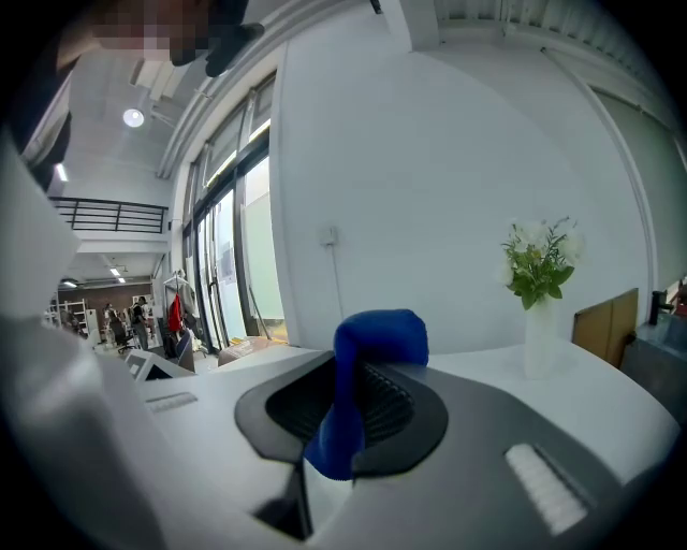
Depth reading at pixel (x=439, y=193) in metres? Tell me briefly.
Answer: The camera is 0.543 m from pixel (x=439, y=193).
What's the z-distance of the cloth near (x=376, y=338) from the camera in metres? Tell me briefly.
Answer: Approximately 0.093 m.
what depth is pixel (x=287, y=199) at
Report lengths in metres. Tell me briefly.
Answer: It's about 0.885 m away.
Now find how far pixel (x=467, y=165) is from the cloth near (x=376, y=338). Report lengths in metres. Tell me briefly.
Answer: It's about 0.755 m.
Relative to the camera, is pixel (x=223, y=304) farther off than pixel (x=467, y=165)? Return a boolean.
Answer: True
What's the distance from my viewpoint to pixel (x=438, y=208) in metres? Tell me briefly.
Answer: The depth is 0.552 m.
what is distance of pixel (x=464, y=298) to the camera
Report lengths in metres. Tell me briefly.
Answer: About 0.528 m from the camera.
